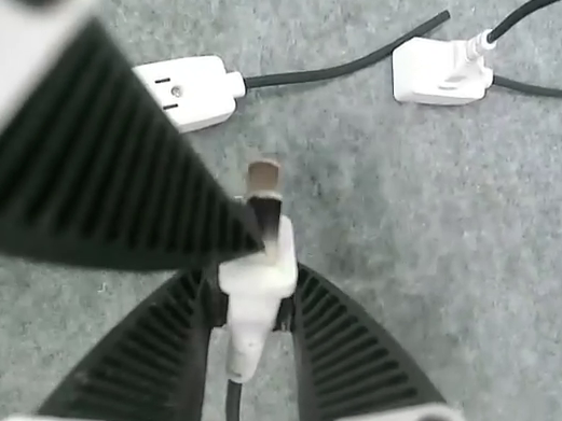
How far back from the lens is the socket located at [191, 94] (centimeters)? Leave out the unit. 22.8
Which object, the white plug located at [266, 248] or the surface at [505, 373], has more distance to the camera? surface at [505, 373]
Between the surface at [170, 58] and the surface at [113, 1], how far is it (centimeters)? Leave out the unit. 3.9
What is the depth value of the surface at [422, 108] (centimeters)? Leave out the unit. 28.8
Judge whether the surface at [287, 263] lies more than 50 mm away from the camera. yes
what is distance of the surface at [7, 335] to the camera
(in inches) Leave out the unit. 8.3
